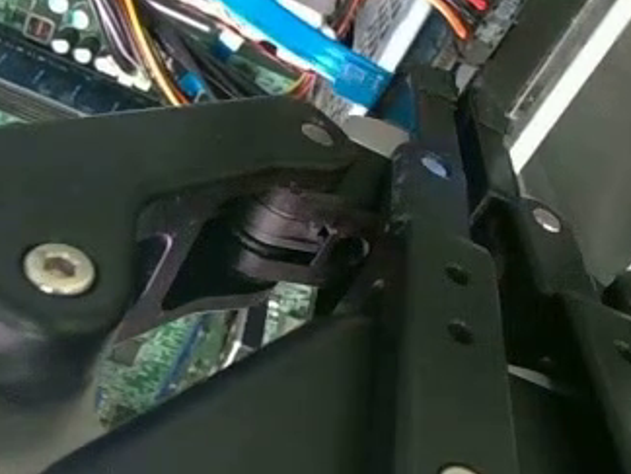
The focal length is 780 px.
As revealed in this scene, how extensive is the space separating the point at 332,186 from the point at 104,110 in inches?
8.99

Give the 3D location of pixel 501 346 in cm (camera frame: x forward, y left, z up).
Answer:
(8.2, -2.0, -1.2)

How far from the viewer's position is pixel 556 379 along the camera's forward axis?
94 millimetres

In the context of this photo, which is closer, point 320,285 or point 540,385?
point 540,385

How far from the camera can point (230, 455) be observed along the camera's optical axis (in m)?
0.068

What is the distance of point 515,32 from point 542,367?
0.093 meters

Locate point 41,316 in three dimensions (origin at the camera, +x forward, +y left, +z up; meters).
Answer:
(0.068, 0.023, -0.007)

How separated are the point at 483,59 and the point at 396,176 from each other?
0.215 ft

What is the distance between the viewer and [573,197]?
269mm

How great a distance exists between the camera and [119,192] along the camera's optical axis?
8.3cm

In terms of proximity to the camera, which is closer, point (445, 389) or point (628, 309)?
point (445, 389)

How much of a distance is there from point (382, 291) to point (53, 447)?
0.123 feet

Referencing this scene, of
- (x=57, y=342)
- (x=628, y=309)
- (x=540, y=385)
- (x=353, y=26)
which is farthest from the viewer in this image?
(x=353, y=26)

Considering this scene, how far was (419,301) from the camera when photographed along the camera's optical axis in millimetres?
82

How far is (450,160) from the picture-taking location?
0.122 m

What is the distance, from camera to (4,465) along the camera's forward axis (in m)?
0.067

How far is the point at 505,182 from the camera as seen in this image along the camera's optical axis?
0.133 metres

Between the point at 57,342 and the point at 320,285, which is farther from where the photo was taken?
the point at 320,285

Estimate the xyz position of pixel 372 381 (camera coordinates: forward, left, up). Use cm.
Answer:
(7.9, -0.6, -1.4)

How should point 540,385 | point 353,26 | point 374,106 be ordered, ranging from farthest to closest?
point 353,26
point 374,106
point 540,385

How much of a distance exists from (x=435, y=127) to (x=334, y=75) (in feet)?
0.102

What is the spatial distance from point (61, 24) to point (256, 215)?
24.6cm

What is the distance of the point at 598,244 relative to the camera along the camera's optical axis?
23.6 centimetres
